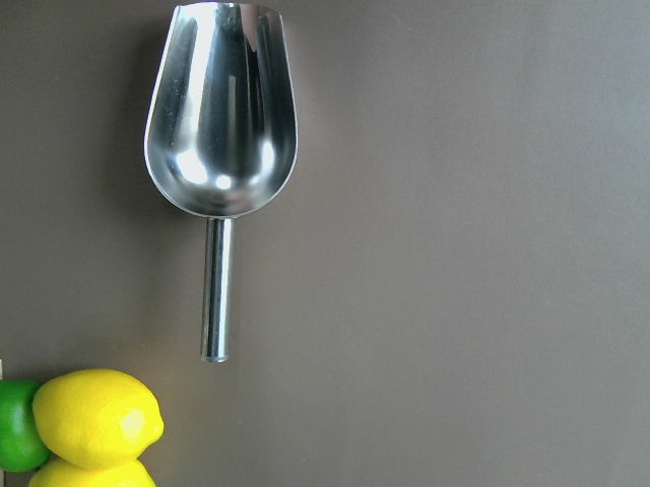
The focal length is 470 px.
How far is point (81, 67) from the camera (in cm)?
32.9
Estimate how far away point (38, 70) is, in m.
0.33
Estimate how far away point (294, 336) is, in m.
0.36
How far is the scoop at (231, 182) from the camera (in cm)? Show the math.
True span ≈ 8.3 cm
Opposite edges: (153, 182), (285, 182)
Apparent span = 285 - 153 = 132 px
Distance = focal length * true span / apparent span = 470 * 8.3 / 132 = 29.6 cm
